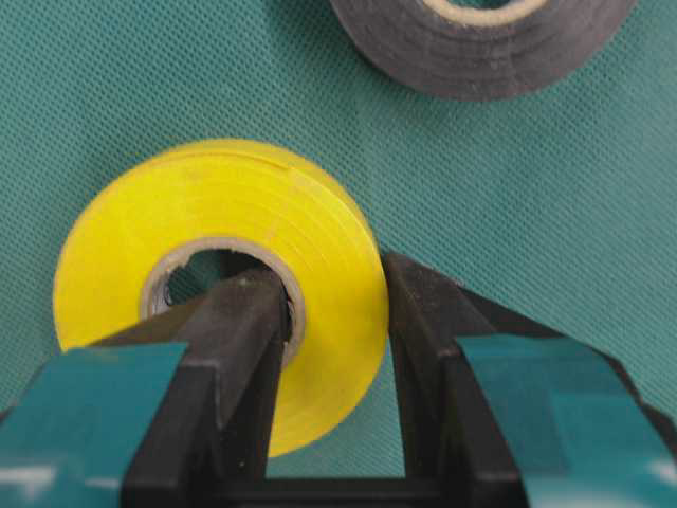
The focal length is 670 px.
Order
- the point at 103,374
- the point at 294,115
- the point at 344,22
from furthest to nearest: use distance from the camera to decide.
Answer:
the point at 294,115 > the point at 344,22 > the point at 103,374

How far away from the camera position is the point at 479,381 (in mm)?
81

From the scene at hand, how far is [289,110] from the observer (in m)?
0.15

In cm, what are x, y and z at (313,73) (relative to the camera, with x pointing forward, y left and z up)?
(15.2, 0.3, 4.0)

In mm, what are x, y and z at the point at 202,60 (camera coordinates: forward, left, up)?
(151, 28, 42)

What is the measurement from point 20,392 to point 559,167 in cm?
14.5

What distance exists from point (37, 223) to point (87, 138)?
0.03 meters

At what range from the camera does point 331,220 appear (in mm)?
132

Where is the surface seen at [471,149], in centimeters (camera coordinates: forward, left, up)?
(15.8, -3.3, 2.3)

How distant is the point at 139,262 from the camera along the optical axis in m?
0.14

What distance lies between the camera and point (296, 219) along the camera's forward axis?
0.13m

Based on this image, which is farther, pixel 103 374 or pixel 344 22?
pixel 344 22

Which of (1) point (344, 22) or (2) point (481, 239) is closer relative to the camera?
(1) point (344, 22)

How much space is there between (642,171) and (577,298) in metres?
0.03

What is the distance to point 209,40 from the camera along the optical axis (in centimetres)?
15.0

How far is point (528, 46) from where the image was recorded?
0.14 meters

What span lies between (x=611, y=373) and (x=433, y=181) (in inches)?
3.43

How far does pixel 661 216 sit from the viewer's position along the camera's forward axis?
16.3 cm

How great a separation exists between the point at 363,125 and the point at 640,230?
73 millimetres

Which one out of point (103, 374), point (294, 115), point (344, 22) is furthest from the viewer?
point (294, 115)

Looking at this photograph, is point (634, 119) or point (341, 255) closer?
point (341, 255)

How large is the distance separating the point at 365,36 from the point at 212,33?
37mm

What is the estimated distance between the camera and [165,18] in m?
0.15
